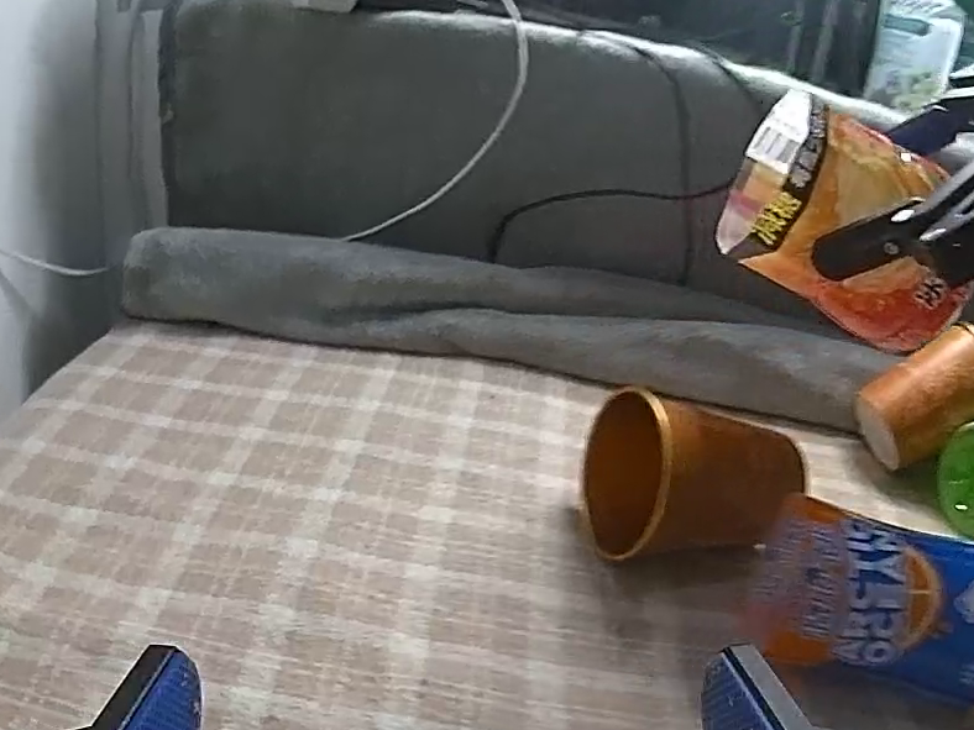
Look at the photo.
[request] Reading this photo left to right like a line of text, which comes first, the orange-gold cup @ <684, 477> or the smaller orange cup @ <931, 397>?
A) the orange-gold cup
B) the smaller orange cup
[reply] A) the orange-gold cup
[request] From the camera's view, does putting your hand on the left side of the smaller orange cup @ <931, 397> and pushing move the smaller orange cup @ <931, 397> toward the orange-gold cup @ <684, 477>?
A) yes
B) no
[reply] B) no
